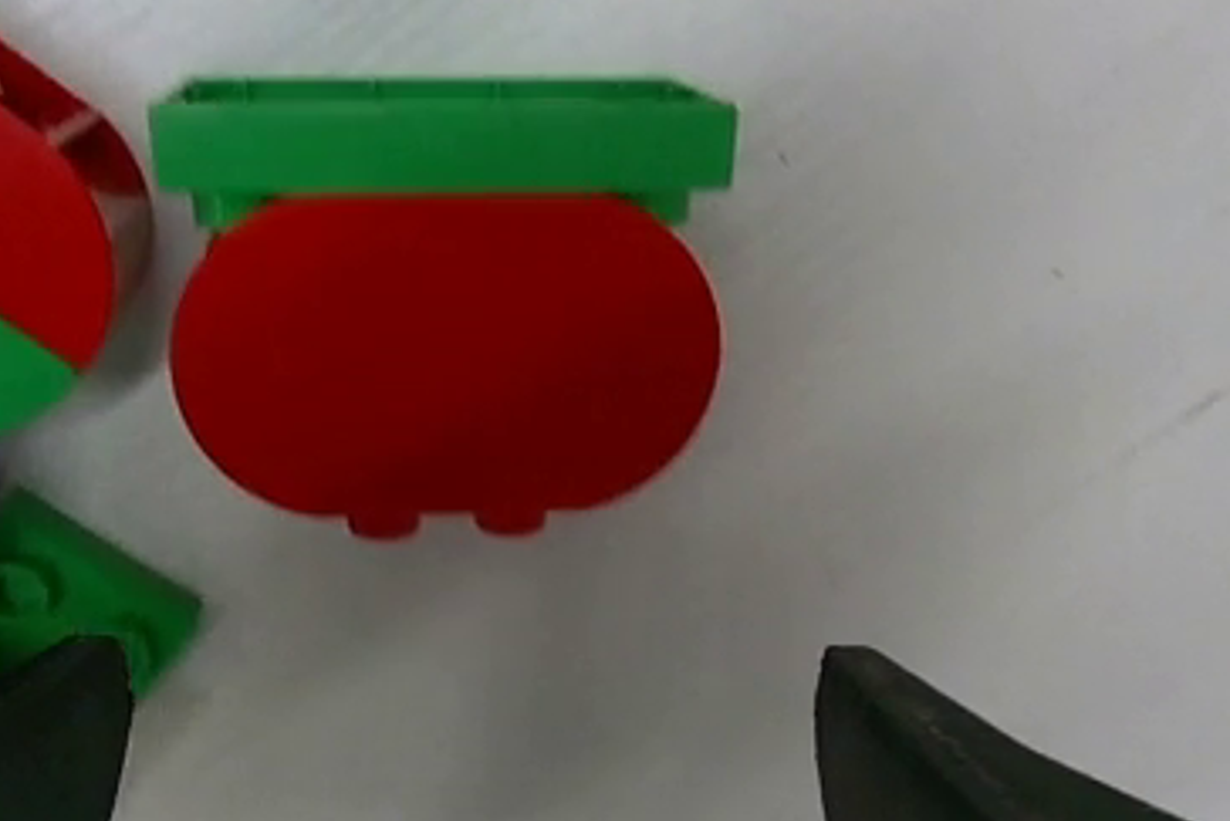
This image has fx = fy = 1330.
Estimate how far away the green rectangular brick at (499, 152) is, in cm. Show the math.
Physical size ≈ 6.3 cm
Opposite edges: (153, 155), (735, 151)
Size in pixels = √((735 - 153)² + (155 - 151)²) = 582 px
Depth = focal length · physical size / size in pixels = 1330 · 6.3 / 582 = 14.4 cm
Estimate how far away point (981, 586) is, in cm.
20.8
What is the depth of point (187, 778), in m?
0.206
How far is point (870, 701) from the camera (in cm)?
12.7
